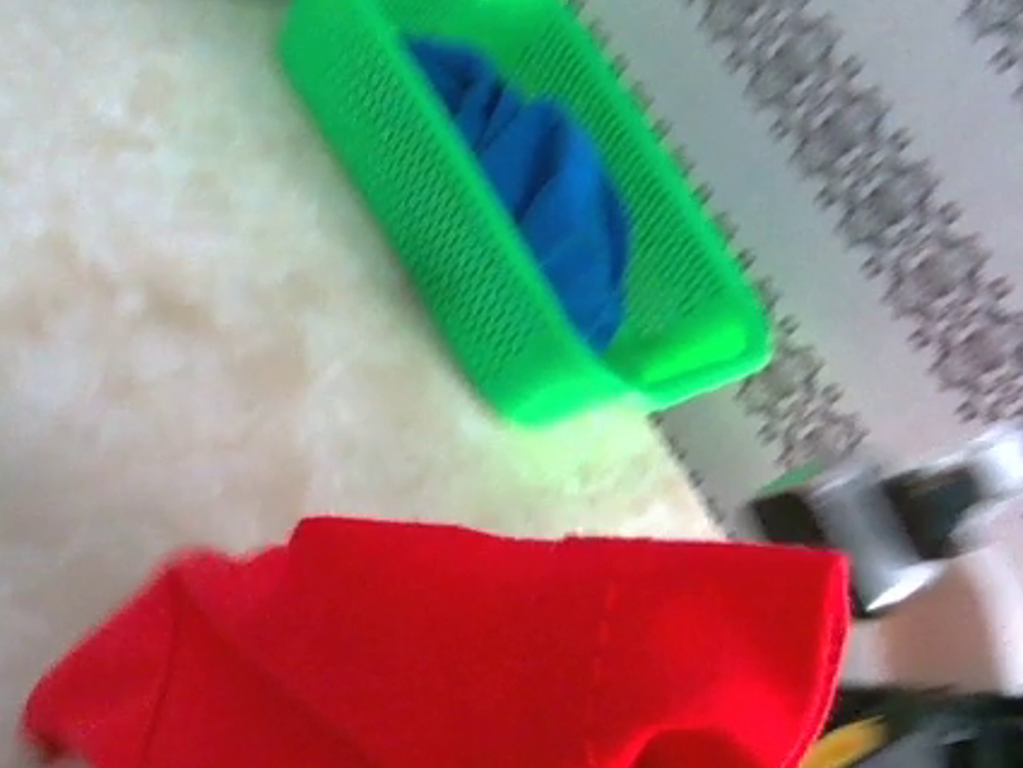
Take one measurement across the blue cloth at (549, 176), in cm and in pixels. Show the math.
Physical size ≈ 19.6 cm
Edge pixels: (476, 51), (623, 302)
Size in pixels = √((623 − 476)² + (302 − 51)²) = 291 px
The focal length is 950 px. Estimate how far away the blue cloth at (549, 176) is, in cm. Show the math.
Distance = focal length × physical size / size in pixels = 950 × 19.6 / 291 = 64.0 cm
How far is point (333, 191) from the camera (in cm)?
57.7
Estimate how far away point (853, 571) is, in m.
0.24
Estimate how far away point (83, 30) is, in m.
0.50
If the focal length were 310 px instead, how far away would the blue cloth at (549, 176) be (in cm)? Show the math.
Distance = focal length × physical size / size in pixels = 310 × 19.6 / 291 = 20.9 cm
